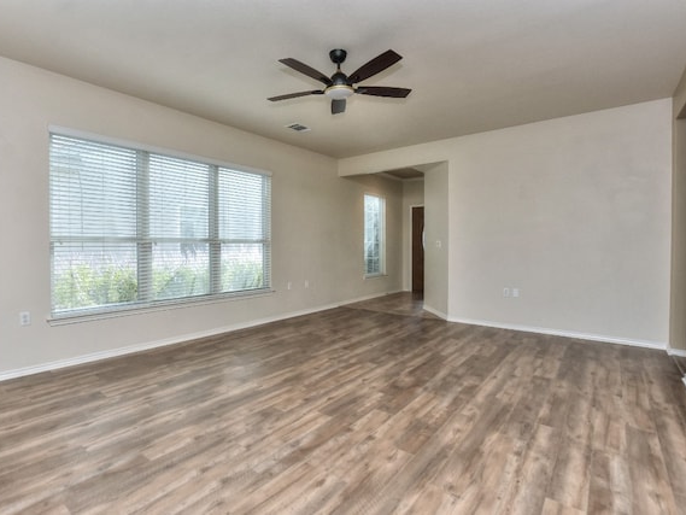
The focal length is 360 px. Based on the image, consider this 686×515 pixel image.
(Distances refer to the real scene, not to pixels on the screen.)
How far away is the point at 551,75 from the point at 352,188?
417 centimetres

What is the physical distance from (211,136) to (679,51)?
15.7 ft

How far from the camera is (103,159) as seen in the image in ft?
12.2

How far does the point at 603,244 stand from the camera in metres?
4.55

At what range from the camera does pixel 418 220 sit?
340 inches

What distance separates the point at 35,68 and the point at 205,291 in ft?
9.32

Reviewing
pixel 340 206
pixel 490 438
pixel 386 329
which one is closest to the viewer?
pixel 490 438

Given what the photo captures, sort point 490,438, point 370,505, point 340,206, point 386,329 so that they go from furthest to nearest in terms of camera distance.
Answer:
point 340,206 → point 386,329 → point 490,438 → point 370,505

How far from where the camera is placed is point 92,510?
1583mm

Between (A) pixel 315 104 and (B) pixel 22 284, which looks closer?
(B) pixel 22 284

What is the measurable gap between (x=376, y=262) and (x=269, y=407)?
225 inches

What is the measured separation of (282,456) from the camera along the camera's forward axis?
203cm

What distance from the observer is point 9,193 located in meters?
3.13

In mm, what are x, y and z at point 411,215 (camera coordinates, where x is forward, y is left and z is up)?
(8681, -1614, 1000)

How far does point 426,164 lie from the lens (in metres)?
5.94

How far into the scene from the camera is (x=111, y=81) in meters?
3.53

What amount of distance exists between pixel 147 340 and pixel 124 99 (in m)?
2.68

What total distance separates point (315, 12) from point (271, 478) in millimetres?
2873

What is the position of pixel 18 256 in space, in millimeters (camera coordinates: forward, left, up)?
(3193, 2940, 11)

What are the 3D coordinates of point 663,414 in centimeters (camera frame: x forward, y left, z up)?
(263, -224, -109)

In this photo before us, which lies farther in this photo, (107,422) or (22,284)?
(22,284)

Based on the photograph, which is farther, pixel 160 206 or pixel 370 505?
pixel 160 206

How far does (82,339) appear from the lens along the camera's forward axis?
141 inches
